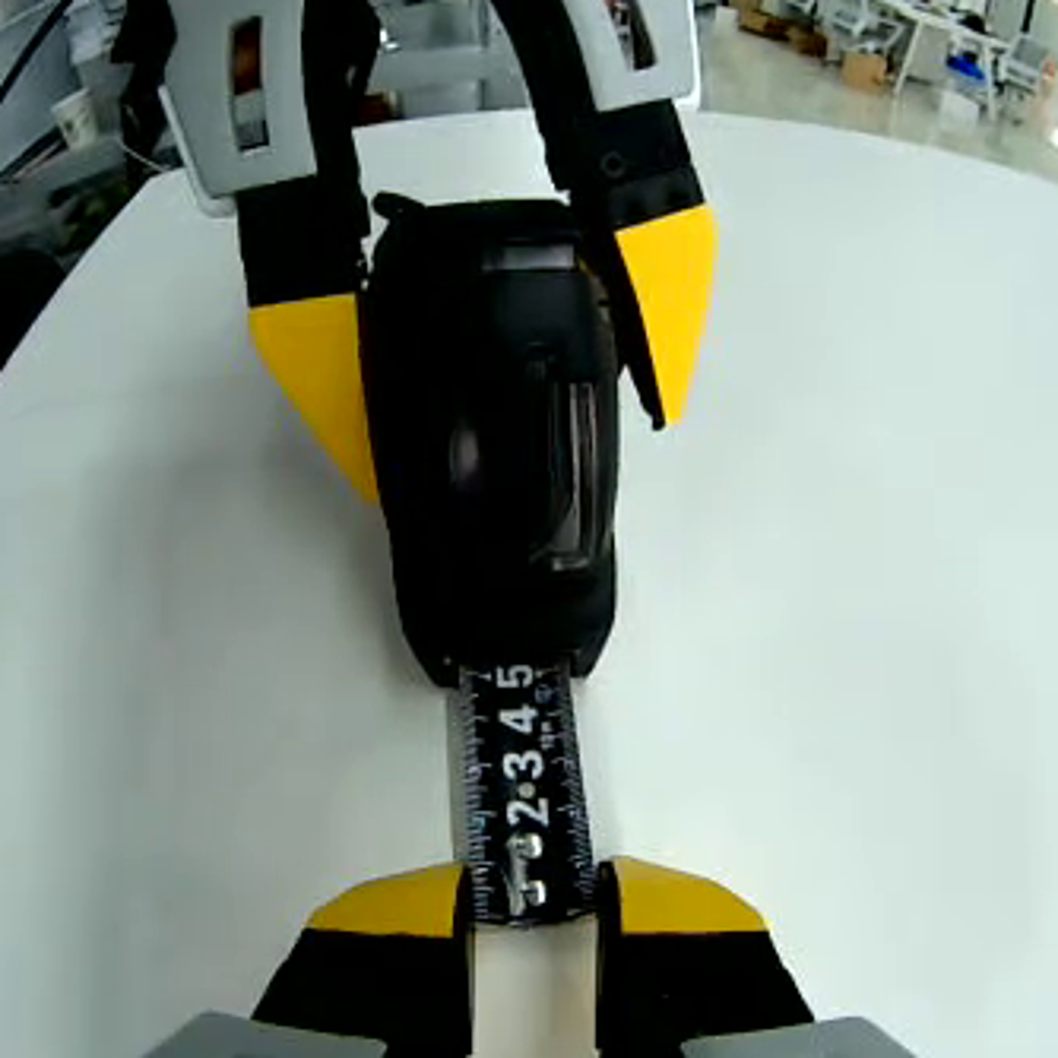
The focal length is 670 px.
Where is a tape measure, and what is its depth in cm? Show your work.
Position in the image: (524, 822)
Opposite edges: (463, 800), (583, 789)
Span in pixels = √((583 − 463)² + (800 − 789)²) = 121 px
Physical span ≈ 2.3 cm
Depth = focal length × physical span ÷ span in pixels = 670 × 2.3 ÷ 121 = 12.7 cm
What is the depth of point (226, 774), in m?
0.138
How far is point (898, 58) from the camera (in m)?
3.026
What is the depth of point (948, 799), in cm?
13.1
